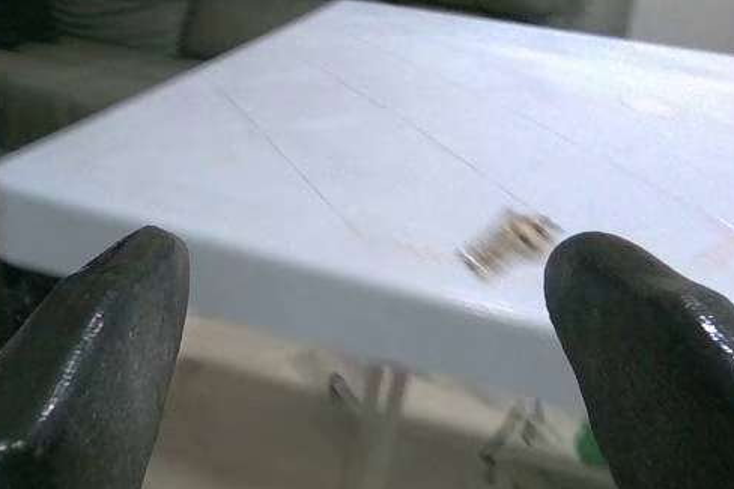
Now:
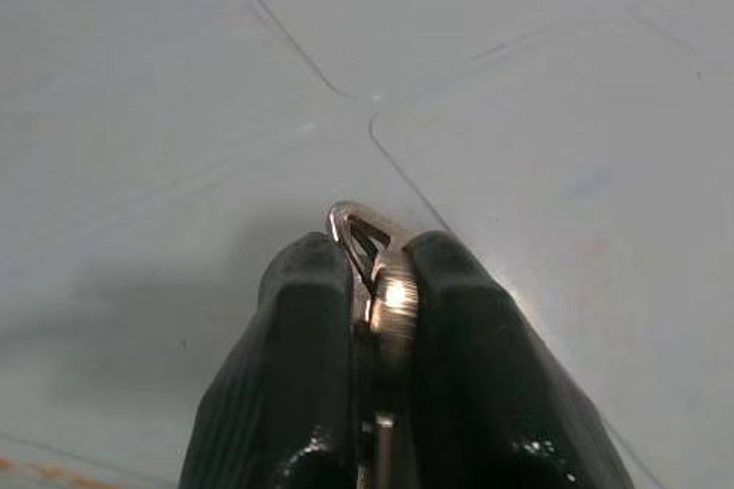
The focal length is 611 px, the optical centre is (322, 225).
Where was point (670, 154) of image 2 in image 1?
[629, 193]
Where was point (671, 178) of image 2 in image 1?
[630, 200]
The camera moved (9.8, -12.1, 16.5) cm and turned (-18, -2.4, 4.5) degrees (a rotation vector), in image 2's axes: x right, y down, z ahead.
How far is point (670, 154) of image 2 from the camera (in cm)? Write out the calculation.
In image 1: (629, 193)
Lens distortion: small
With the camera's turn undone = (629, 193) rotated by (18, 2.4, -4.5) degrees = (676, -41)
Disparity in y = -41 - 154 = -195 px
Pixels from centre = -41 - 225 = -266 px
Depth = (focal length × move down - pixels from centre × move ahead) / disparity = (611 × (-12.1) - (-266) × 16.5) / (-195) = (-7393.1 - (-4389)) / (-195) = -3004.1 / (-195) = 15.4 cm
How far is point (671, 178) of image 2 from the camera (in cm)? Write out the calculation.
In image 1: (630, 200)
Lens distortion: small
With the camera's turn undone = (630, 200) rotated by (18, 2.4, -4.5) degrees = (676, -33)
Disparity in y = -33 - 178 = -211 px
Pixels from centre = -33 - 225 = -258 px
Depth = (focal length × move down - pixels from centre × move ahead) / disparity = (611 × (-12.1) - (-258) × 16.5) / (-211) = (-7393.1 - (-4257)) / (-211) = -3136.1 / (-211) = 14.9 cm
